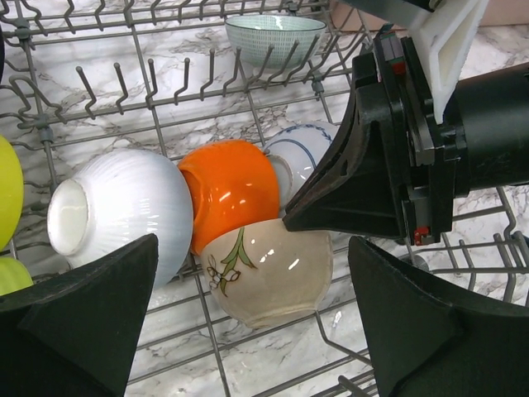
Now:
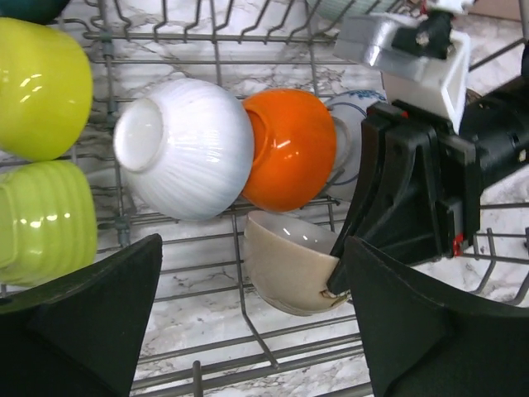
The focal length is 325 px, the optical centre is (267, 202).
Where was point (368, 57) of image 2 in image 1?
moved
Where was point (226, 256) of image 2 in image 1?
[198, 319]
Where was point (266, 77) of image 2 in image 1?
[210, 127]
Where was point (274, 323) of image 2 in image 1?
[264, 379]
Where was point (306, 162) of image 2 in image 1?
[248, 210]
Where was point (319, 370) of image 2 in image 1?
out of view
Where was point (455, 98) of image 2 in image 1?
moved
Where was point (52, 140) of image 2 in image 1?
out of view
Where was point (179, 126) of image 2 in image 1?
[105, 202]
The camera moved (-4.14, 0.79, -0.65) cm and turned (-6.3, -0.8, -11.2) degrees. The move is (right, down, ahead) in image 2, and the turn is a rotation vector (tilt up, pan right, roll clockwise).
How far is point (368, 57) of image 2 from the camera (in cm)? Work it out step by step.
In image 1: it moved, so can't triangulate
Depth by eye ≈ 16.3 cm
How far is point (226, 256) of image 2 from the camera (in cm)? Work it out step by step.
In image 1: (198, 319)
Lens distortion: small
Without the rotation = (198, 319) rotated by (6.3, 0.8, 11.2) degrees = (187, 265)
Shift in x = 187 - 226 = -39 px
Pixels from centre = 187 - 267 = -80 px
Depth = (focal length * move right - pixels from centre * move ahead) / shift = (325 * (-4.14) - (-80) * (-0.65)) / (-39) = (-1345.5 - 52) / (-39) = -1397.5 / (-39) = 35.8 cm
